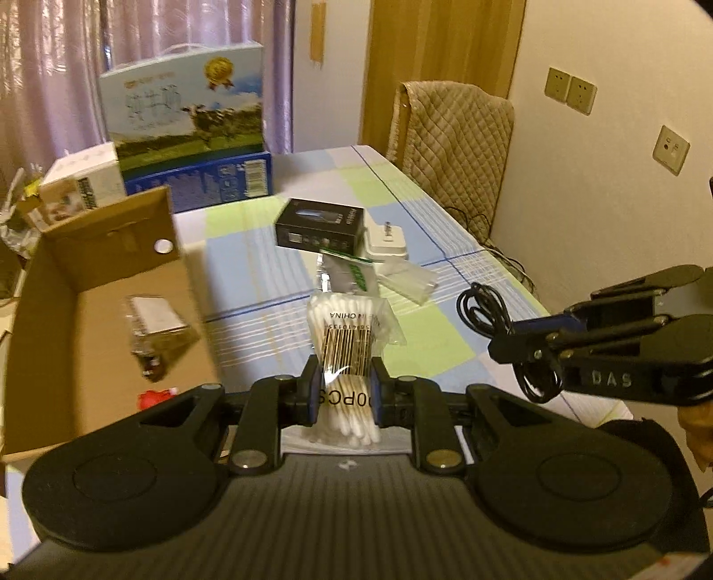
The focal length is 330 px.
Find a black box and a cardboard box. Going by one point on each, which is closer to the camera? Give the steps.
Black box: at (310, 226), depth ≈ 48.2 cm
Cardboard box: at (239, 178), depth ≈ 56.4 cm
Depths: 48.2 < 56.4
Closer to the camera: black box
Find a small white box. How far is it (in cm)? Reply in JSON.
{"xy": [95, 166], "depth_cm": 43.6}
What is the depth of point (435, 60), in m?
0.708
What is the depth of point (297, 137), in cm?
145.6
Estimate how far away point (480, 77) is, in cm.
78.0
